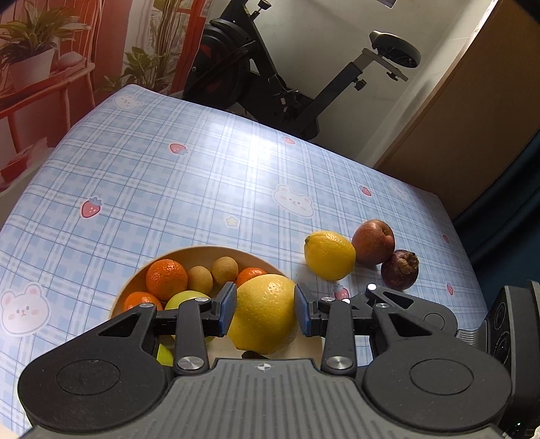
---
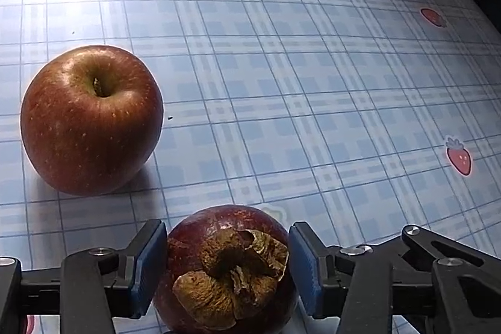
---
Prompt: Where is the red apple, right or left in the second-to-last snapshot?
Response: right

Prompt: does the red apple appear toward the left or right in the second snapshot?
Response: left

